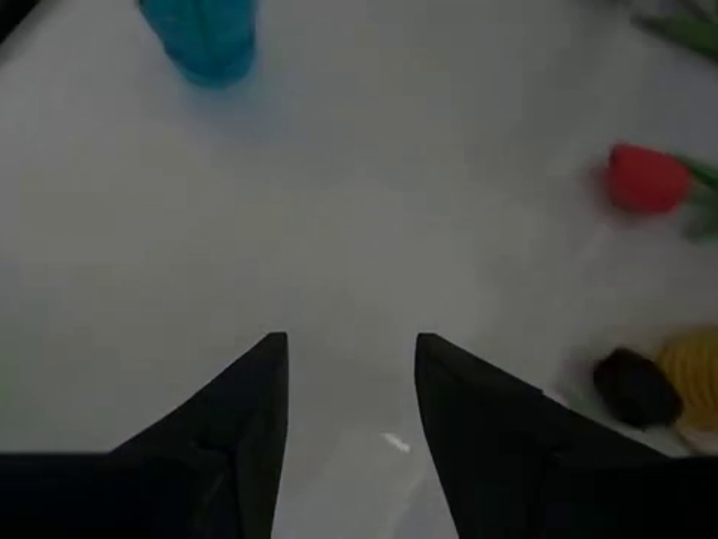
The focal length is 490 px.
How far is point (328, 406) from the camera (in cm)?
27.4
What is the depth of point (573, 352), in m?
0.281
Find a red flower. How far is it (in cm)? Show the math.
Pixel: (646, 178)
Endpoints: (640, 211), (655, 152)
Apparent span = sqrt((655 - 640)^2 + (211 - 152)^2) = 61 px
Physical span: about 3.5 cm
Depth = focal length * physical span / apparent span = 490 * 3.5 / 61 = 28.1 cm
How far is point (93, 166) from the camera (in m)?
0.298
